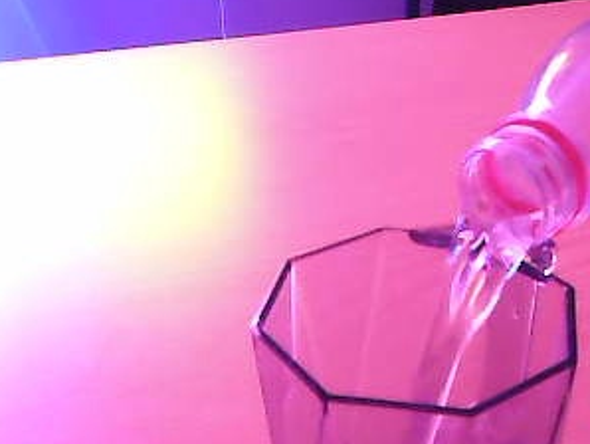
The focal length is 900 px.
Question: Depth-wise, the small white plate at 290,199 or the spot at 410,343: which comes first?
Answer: This image doesn't seem to have a small white plate in it.

